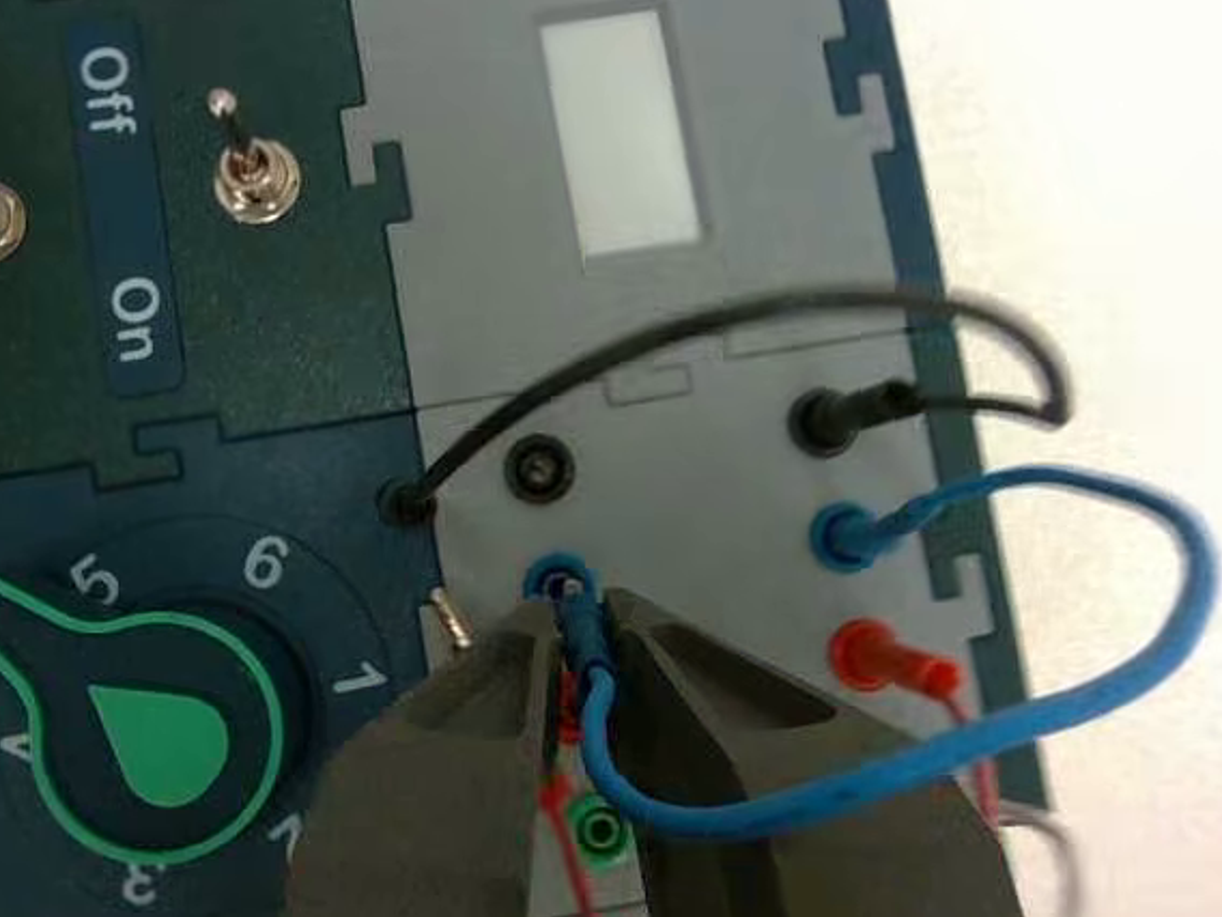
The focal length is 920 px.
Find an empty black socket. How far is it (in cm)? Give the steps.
Pixel: (538, 468)
Opposite edges: (514, 495), (564, 444)
Apparent size = √((564 - 514)² + (495 - 444)²) = 71 px
Physical size ≈ 1.4 cm
Depth = focal length × physical size / apparent size = 920 × 1.4 / 71 = 18.1 cm
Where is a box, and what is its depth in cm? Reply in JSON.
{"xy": [700, 425], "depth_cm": 17.8}
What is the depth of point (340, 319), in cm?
17.7
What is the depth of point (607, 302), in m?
0.179
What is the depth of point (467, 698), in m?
0.097
